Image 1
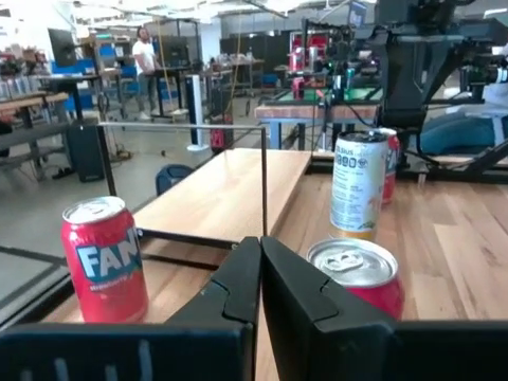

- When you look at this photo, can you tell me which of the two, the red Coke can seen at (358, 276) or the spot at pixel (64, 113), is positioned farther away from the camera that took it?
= spot at pixel (64, 113)
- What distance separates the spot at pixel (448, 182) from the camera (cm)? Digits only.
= 68.7
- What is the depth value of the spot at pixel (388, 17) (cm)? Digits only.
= 47.6
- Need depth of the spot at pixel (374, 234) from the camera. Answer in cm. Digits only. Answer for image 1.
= 41.6
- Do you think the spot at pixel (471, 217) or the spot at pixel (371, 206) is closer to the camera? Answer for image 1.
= spot at pixel (371, 206)
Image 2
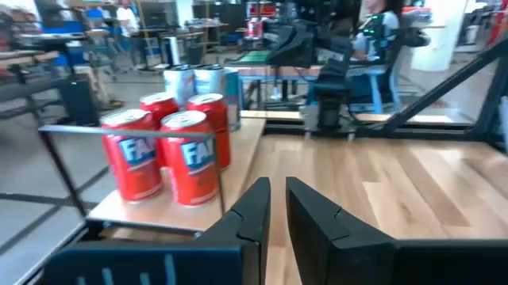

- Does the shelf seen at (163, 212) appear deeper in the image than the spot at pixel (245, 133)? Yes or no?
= no
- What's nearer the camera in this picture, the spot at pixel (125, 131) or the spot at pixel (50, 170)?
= spot at pixel (125, 131)
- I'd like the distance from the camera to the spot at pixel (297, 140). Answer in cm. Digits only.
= 65.1
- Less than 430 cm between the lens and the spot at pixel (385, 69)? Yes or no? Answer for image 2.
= yes
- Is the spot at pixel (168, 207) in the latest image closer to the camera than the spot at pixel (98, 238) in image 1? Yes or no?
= no
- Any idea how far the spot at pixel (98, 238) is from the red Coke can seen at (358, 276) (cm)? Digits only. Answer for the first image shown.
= 20.7
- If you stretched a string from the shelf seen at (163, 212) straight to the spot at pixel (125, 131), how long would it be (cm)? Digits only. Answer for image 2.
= 11.9
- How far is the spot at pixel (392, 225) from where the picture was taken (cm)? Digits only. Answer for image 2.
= 37.8
